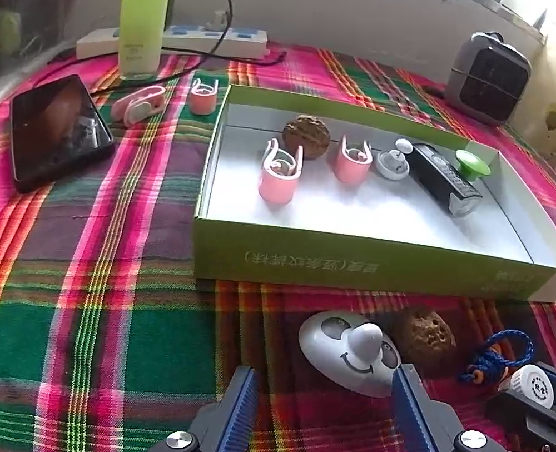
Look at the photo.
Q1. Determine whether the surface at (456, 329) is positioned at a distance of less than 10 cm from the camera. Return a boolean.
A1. False

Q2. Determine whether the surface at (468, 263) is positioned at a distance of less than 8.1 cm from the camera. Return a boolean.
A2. False

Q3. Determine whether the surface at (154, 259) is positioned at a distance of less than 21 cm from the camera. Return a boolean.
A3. True

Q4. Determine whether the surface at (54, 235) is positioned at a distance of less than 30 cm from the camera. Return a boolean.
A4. True

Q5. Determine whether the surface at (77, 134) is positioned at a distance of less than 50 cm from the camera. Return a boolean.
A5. True

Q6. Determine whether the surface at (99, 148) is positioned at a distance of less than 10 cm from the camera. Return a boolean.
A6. False

